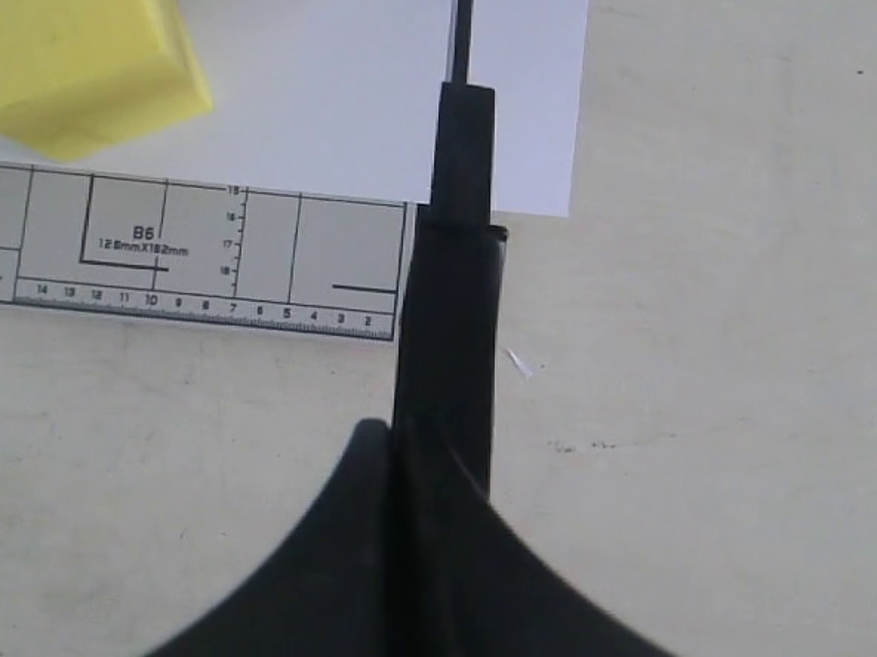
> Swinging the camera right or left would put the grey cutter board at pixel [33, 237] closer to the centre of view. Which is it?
left
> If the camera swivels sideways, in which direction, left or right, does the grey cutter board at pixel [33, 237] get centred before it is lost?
left
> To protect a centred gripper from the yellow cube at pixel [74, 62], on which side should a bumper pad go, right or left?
left
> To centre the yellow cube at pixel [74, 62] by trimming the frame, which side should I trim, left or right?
right
